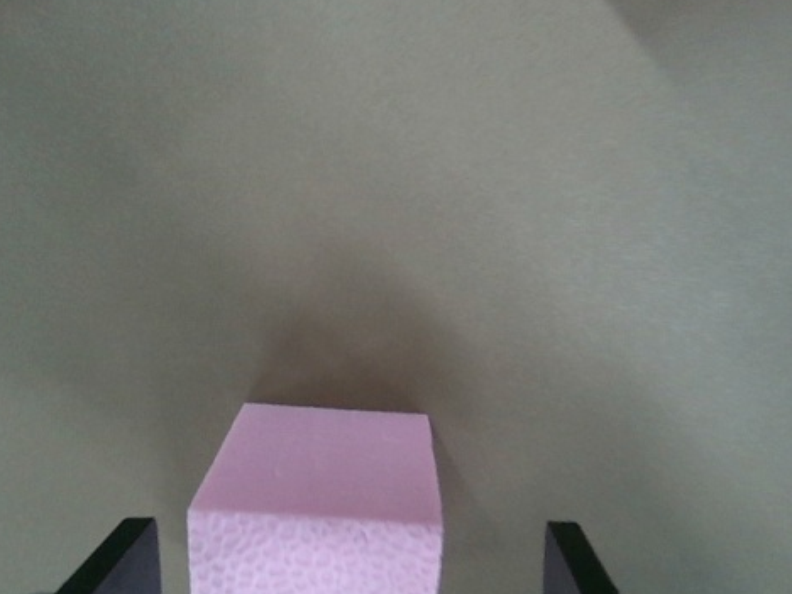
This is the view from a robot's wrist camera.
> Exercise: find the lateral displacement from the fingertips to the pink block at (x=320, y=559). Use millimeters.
left: 6 millimeters
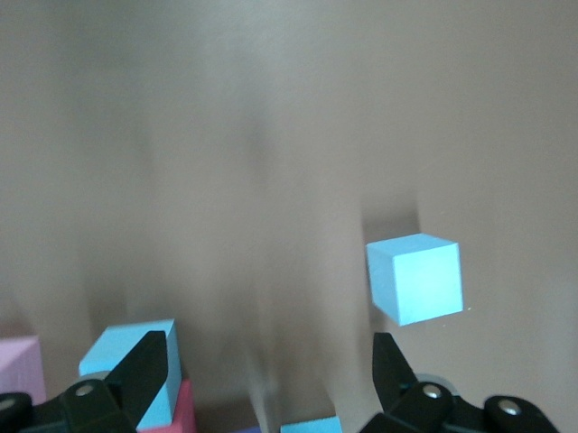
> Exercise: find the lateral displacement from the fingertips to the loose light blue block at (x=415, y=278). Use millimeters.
right: 113 millimeters
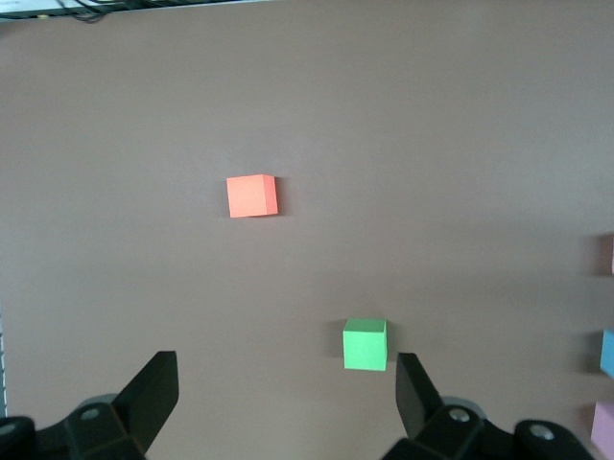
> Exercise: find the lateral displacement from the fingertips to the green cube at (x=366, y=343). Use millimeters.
right: 94 millimeters
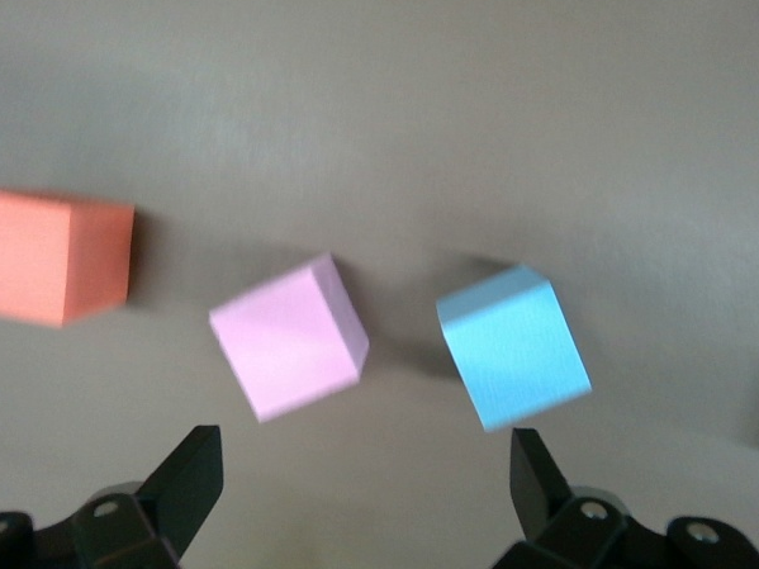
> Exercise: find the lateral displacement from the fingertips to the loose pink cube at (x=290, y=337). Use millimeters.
left: 45 millimeters
